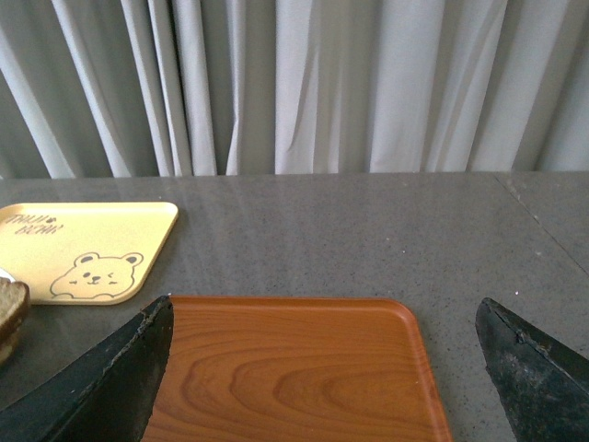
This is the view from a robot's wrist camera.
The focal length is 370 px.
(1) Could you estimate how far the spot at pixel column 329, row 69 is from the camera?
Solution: 60 cm
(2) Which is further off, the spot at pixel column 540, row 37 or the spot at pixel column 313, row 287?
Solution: The spot at pixel column 540, row 37
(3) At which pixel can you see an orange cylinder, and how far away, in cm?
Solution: Orange cylinder not found
